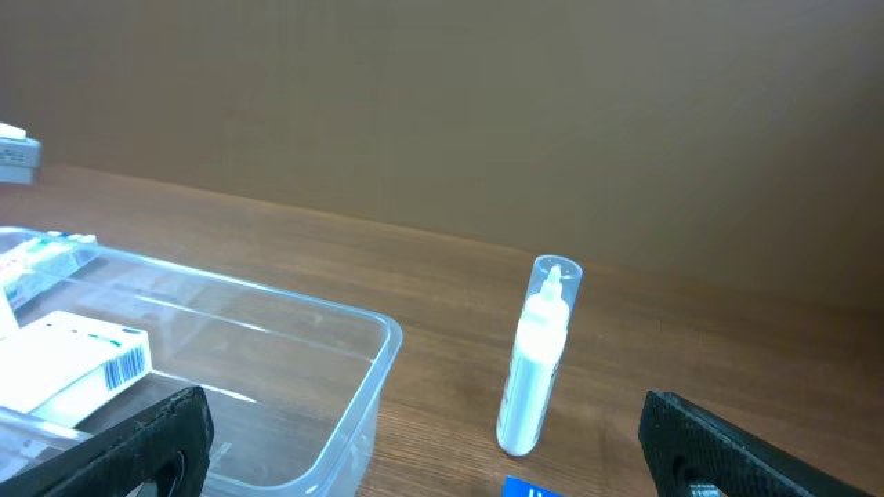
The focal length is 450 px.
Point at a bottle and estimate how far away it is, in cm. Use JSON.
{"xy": [554, 285], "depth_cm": 27.1}
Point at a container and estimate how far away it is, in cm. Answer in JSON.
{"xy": [308, 435], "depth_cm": 30.5}
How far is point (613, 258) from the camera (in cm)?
59.2
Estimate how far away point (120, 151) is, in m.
0.708
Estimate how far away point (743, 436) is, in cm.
7.1
